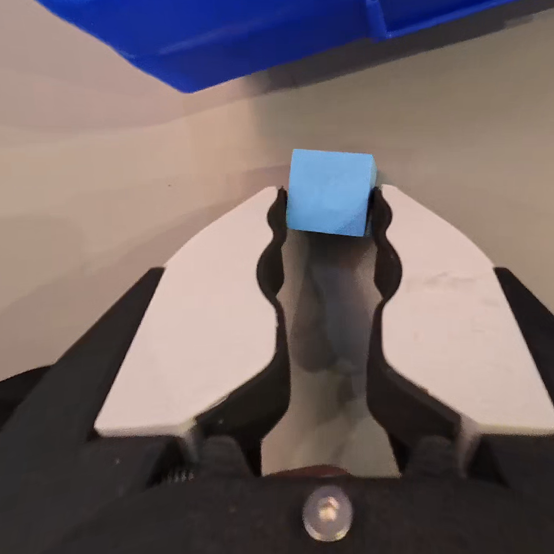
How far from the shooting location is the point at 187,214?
164 millimetres

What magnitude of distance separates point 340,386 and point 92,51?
0.17 m

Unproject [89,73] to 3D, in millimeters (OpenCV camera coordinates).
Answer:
(-76, -85, 173)

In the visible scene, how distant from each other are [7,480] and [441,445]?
0.195ft

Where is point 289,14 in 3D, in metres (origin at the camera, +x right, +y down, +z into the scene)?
(0.003, -0.066, 0.095)

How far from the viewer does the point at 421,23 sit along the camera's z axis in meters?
0.10

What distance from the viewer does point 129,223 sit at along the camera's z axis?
172 millimetres

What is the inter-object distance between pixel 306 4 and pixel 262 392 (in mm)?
88

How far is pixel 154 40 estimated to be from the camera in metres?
0.10

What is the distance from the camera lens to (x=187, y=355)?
0.08m

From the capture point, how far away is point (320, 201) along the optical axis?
0.400ft

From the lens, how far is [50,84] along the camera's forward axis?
17.9 centimetres

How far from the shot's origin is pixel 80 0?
8.2 cm

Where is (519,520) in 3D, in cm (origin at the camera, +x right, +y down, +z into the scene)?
(2.9, 2.8, 4.9)

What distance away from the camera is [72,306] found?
7.21 inches
